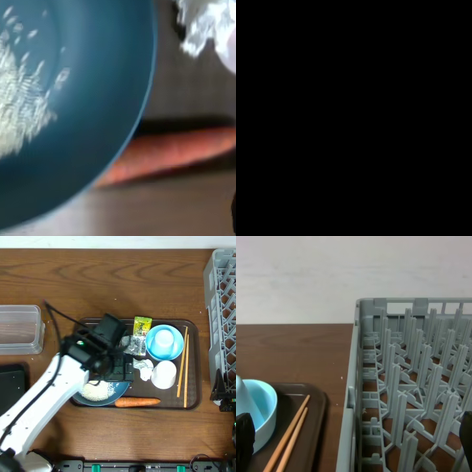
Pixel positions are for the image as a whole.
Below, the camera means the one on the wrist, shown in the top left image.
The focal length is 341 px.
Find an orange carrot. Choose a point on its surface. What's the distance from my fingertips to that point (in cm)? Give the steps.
Where the fingertips would meet: pixel (71, 208), depth ~ 9.5 cm
Orange carrot: pixel (171, 155), depth ~ 23.1 cm
Forward = object depth - fingertip depth = 23.1 - 9.5 = 13.6 cm
Right of the fingertips ~ 6.7 cm
Down from the fingertips ~ 1.2 cm
Distance = sqrt(forward**2 + right**2 + down**2) = sqrt(13.6**2 + 6.7**2 + 1.2**2) = 15.2 cm
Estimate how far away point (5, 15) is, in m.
0.196
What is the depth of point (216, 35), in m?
0.197
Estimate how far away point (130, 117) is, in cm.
18.7
